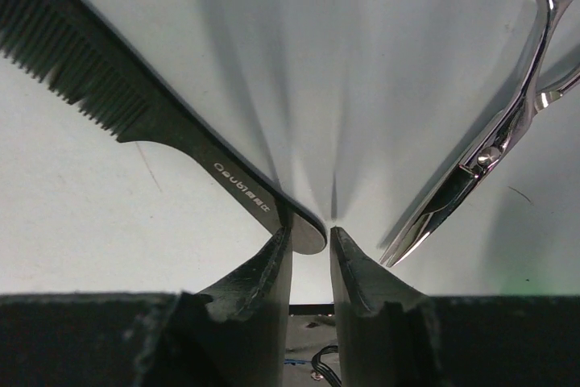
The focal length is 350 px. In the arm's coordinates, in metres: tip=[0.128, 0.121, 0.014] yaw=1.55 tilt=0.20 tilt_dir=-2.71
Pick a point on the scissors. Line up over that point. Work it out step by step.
Scissors: pixel (507, 126)
Going straight down, the gripper lands at: (312, 224)
Gap right in the picture: about 0.065 m
Gap up in the picture: about 0.054 m
Picture right, in the arm's axes = (cos(yaw), sin(yaw)) = (cos(1.55), sin(1.55)) = (0.021, 1.000)
Picture up, in the arm's axes = (-sin(yaw), cos(yaw)) = (-1.000, 0.021)
Move = gap right * picture right + gap up * picture up = 0.065 * (0.021, 1.000) + 0.054 * (-1.000, 0.021) = (-0.053, 0.066) m
Target = tip + move = (0.128, 0.121) + (-0.053, 0.066) = (0.075, 0.187) m
Distance to move = sqrt((-0.053)^2 + 0.066^2) = 0.085 m
Already lined up (within 0.02 m)? 0.085 >= 0.02, so no
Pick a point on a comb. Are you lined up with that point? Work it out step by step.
Comb: pixel (49, 34)
Going straight down, the gripper lands at: (312, 224)
Gap right in the picture: about -0.081 m
Gap up in the picture: about 0.079 m
Picture right, in the arm's axes = (cos(yaw), sin(yaw)) = (cos(1.55), sin(1.55)) = (0.021, 1.000)
Picture up, in the arm's axes = (-sin(yaw), cos(yaw)) = (-1.000, 0.021)
Move = gap right * picture right + gap up * picture up = -0.081 * (0.021, 1.000) + 0.079 * (-1.000, 0.021) = (-0.081, -0.079) m
Target = tip + move = (0.128, 0.121) + (-0.081, -0.079) = (0.047, 0.042) m
Distance to move = sqrt((-0.081)^2 + (-0.079)^2) = 0.113 m
Lined up (within 0.02 m)? 0.113 >= 0.02, so no
